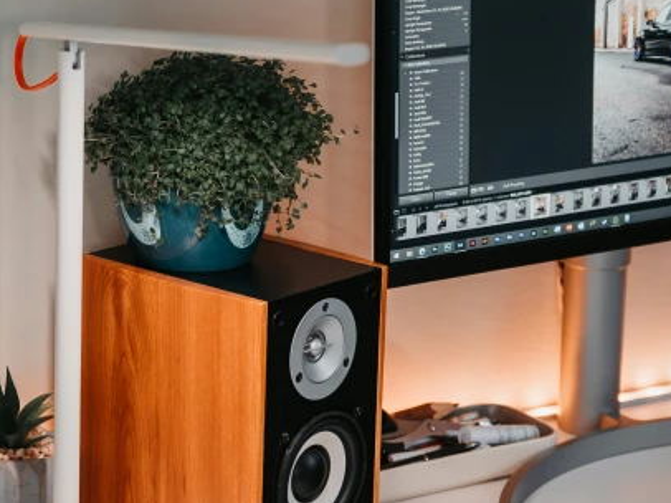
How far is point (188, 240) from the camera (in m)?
1.27
